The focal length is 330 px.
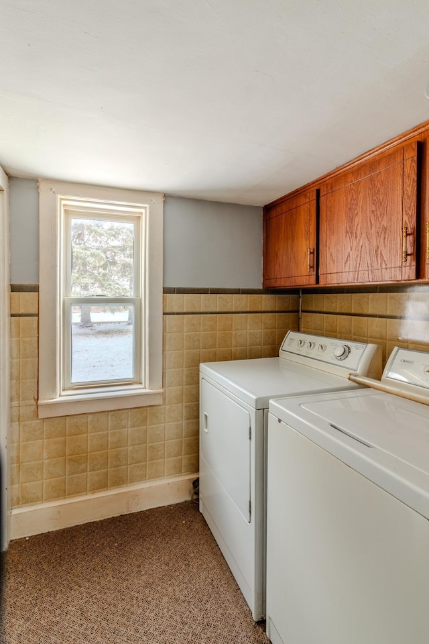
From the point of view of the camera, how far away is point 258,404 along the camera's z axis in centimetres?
146

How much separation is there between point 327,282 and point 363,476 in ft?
3.81

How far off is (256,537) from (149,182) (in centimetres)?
197

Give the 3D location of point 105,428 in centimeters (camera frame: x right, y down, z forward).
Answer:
(-71, 70, 218)

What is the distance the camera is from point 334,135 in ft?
4.66

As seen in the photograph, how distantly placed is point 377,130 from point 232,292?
1335 millimetres

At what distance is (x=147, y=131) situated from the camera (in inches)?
55.2

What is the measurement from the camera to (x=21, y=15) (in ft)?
2.76

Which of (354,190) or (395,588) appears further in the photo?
(354,190)

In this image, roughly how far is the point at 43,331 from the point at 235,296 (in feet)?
4.24

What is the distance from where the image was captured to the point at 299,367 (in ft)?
6.93

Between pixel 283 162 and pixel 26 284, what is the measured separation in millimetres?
1608

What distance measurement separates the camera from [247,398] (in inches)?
60.8

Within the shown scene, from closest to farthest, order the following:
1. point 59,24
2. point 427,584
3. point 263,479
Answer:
point 427,584 → point 59,24 → point 263,479

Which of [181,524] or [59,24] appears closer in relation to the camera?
[59,24]

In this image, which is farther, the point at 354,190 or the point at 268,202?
the point at 268,202

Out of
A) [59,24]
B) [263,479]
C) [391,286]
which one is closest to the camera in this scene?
[59,24]

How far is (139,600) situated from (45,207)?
2.14m

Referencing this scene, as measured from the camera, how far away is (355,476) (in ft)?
3.10

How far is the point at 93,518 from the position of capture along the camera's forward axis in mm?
2148

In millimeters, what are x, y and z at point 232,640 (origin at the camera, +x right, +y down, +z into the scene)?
(78, 1340, 1399)

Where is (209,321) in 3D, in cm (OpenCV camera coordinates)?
(-4, 0, 240)

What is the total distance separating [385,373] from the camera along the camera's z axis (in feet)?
5.41
